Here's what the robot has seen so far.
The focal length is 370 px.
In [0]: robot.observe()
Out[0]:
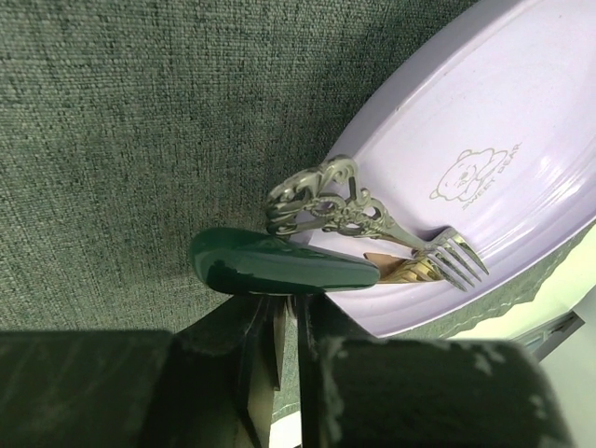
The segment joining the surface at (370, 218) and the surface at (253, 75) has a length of 7 cm.
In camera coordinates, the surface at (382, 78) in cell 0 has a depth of 12 cm.
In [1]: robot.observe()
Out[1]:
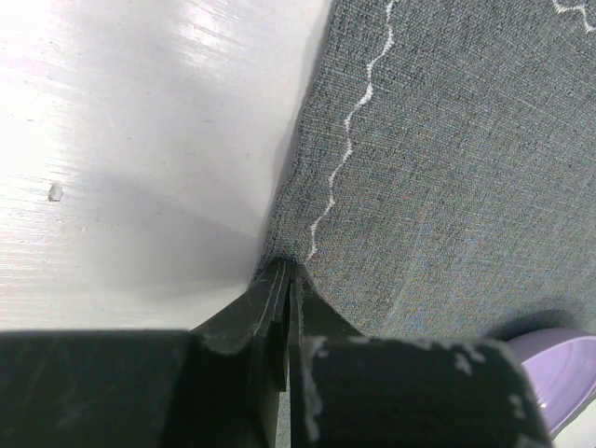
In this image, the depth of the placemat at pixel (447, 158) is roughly 15 cm.
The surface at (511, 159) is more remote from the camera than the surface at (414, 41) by 5 cm.
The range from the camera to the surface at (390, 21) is 11 cm.
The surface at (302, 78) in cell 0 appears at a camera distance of 10 cm.
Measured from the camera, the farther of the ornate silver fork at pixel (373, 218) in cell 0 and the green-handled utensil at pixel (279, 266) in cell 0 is the ornate silver fork.
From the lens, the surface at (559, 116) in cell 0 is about 17 cm away.
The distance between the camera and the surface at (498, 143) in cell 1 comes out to 16 cm.
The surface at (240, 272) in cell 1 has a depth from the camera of 14 cm.
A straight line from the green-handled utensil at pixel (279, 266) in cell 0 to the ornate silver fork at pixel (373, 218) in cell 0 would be 5 cm long.
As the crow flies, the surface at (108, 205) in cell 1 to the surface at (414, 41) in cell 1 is 11 cm.
